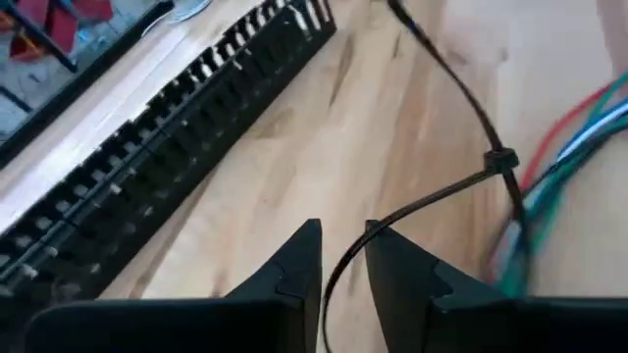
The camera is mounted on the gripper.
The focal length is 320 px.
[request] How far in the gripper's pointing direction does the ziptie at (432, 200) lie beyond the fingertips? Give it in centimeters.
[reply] About 3.8 centimeters.
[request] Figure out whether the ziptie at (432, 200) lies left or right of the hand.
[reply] I'm going with right.
